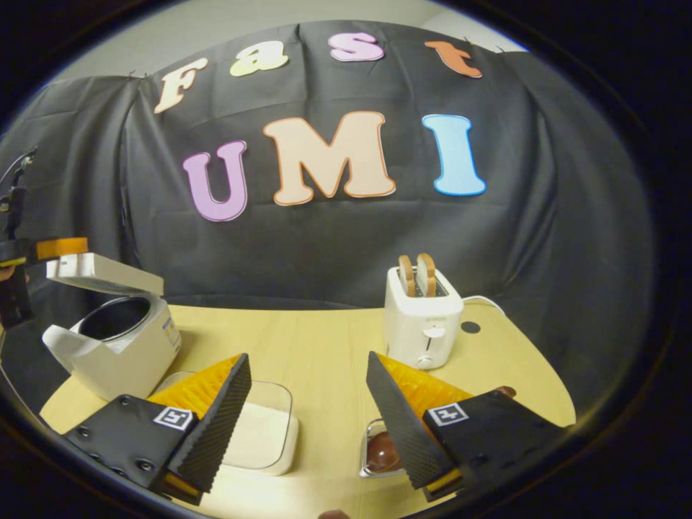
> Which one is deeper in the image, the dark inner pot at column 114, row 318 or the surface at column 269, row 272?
surface at column 269, row 272
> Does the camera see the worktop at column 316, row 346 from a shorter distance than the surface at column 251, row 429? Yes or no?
No.
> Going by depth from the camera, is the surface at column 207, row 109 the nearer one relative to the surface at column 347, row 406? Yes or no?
No.
